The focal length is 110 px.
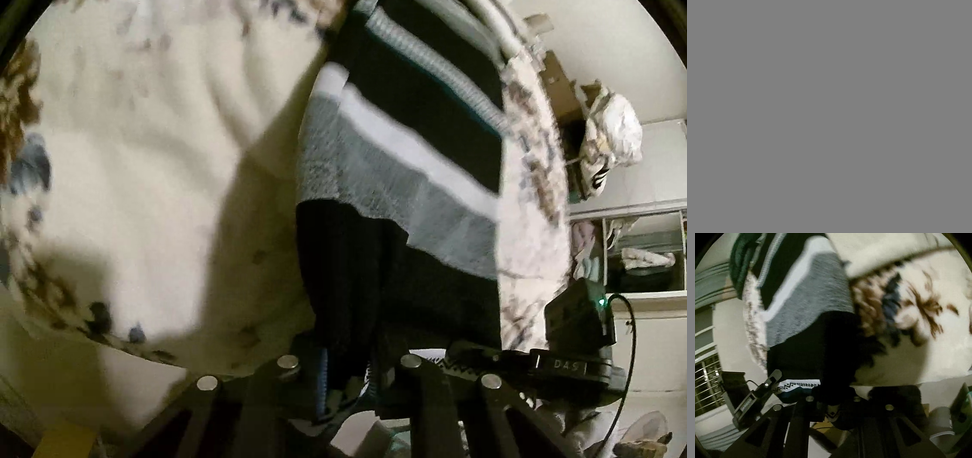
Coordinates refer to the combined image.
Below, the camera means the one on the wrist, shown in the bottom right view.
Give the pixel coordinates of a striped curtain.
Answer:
(710, 284)

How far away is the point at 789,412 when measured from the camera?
7.0 centimetres

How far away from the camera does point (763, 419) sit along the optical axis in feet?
0.178

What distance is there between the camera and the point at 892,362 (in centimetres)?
8.8

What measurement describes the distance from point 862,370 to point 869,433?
74 mm

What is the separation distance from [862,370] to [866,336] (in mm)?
39

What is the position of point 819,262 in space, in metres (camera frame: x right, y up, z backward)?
(-0.012, 0.085, -0.076)

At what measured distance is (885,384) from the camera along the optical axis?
0.100m

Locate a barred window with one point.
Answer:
[707, 380]

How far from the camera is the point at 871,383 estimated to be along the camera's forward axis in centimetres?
11.1

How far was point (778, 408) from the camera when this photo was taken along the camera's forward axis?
7.0cm

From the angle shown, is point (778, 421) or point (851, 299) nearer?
point (778, 421)

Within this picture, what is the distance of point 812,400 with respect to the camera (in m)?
0.087

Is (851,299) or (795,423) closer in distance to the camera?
(795,423)

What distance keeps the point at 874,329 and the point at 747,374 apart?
4.012 feet

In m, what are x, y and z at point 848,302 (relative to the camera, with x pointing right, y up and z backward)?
(0.015, 0.045, -0.090)

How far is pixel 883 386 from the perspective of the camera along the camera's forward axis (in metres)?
0.102

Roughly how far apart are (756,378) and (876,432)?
1217mm

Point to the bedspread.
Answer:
(920,337)
